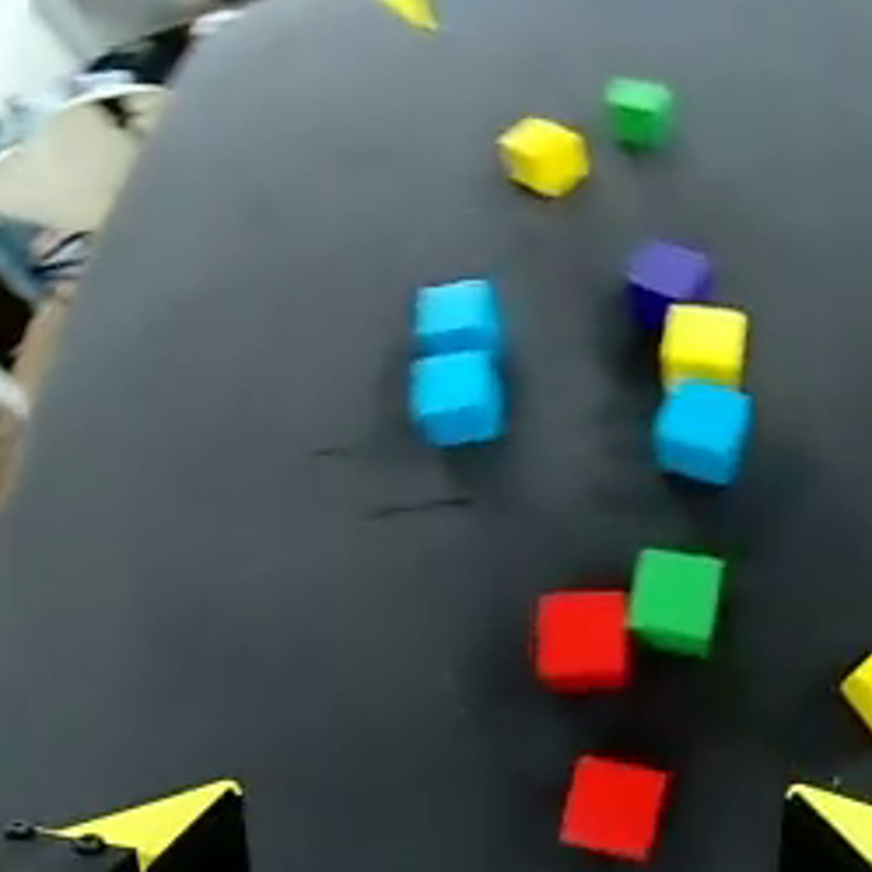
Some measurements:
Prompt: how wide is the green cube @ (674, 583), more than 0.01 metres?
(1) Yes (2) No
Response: 1

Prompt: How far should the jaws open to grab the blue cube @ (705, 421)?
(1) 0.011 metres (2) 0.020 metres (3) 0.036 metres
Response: 3

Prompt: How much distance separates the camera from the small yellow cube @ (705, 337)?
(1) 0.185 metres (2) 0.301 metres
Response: 2

